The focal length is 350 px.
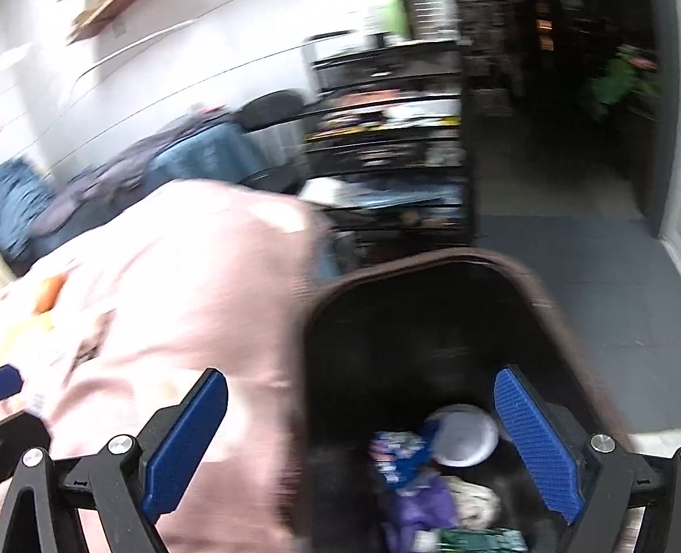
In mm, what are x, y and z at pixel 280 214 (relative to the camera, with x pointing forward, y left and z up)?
(436, 75, 78)

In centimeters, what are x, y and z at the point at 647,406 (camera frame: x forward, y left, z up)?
(63.3, -81.7, -35.6)

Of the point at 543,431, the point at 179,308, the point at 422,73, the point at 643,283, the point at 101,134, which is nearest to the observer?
the point at 543,431

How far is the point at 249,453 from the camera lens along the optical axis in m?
0.16

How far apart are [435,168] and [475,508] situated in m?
0.57

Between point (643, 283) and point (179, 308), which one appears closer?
point (179, 308)

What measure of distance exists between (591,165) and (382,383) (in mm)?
2186

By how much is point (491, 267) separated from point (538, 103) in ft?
10.63

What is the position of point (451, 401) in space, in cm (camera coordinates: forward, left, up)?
(44.6, -15.0, -17.2)

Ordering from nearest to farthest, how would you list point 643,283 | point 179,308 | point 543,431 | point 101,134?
point 543,431
point 179,308
point 643,283
point 101,134

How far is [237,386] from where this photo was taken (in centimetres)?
20.0

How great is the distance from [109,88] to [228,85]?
2.951ft

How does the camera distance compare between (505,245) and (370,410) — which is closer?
(370,410)

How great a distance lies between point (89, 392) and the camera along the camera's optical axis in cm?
18.8

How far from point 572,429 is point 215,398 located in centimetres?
10.3

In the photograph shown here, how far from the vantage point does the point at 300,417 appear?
0.23 m

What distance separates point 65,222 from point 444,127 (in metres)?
1.42

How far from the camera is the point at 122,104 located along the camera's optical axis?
154.6cm

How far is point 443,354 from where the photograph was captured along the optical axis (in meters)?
0.38

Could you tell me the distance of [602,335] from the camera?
0.86 metres

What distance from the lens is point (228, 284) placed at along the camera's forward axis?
28.6 cm

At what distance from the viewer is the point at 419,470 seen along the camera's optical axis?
0.36 metres

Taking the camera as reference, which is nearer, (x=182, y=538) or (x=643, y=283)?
(x=182, y=538)
